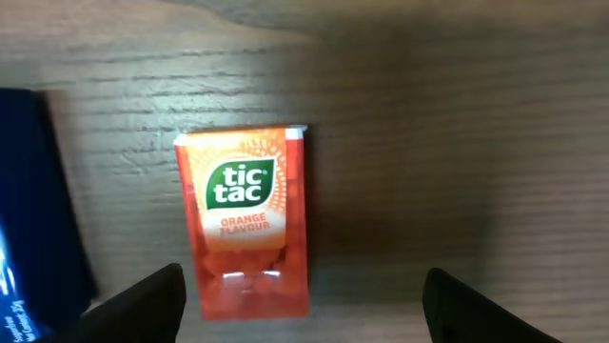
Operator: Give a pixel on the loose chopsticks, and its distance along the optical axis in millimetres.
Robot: No loose chopsticks in view, so I can't say.
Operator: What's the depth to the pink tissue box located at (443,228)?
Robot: I don't see a pink tissue box.
Operator: What's the camera depth reading for pixel (131,227)?
Robot: That's 114 mm.
Operator: Can you estimate how far pixel (263,279) is from pixel (398,53)?
Robot: 90 mm or so.
Operator: Find an orange candy box and give the pixel.
Robot: (247,219)
